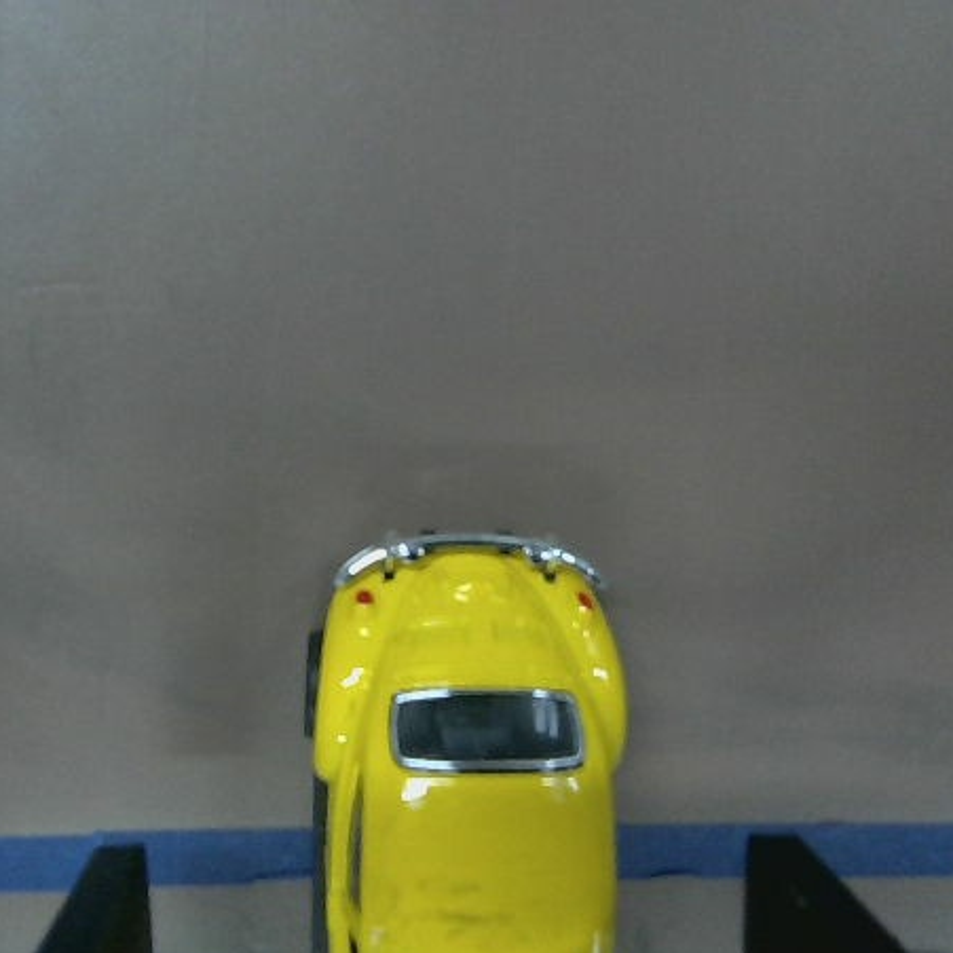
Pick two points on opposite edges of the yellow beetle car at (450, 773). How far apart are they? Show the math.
Real span: about 4.2 cm
Opposite edges: (315, 773), (611, 773)
Span in pixels = 611 - 315 = 296 px
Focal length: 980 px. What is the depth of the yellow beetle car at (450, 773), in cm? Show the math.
Depth = focal length * real span / span in pixels = 980 * 4.2 / 296 = 13.9 cm
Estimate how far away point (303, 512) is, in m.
0.161
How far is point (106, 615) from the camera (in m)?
0.161
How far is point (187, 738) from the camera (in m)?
0.165
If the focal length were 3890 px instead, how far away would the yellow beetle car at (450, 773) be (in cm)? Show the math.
Depth = focal length * real span / span in pixels = 3890 * 4.2 / 296 = 55.2 cm
